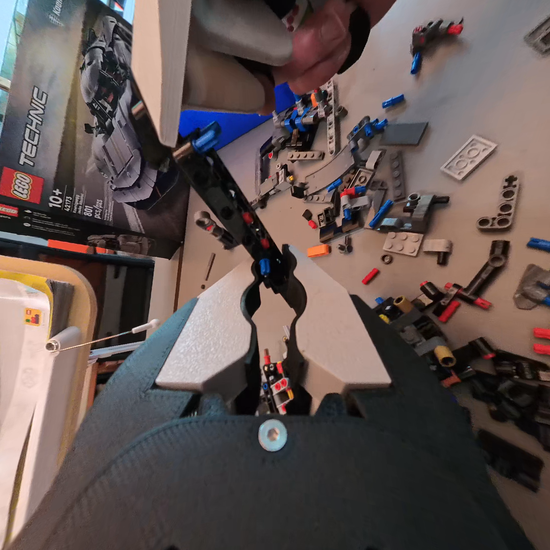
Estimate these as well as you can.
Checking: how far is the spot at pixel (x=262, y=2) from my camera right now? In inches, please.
Approx. 3.7 in
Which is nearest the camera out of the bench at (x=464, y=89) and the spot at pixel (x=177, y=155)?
The spot at pixel (x=177, y=155)
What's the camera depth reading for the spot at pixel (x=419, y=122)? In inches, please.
Approx. 6.9 in
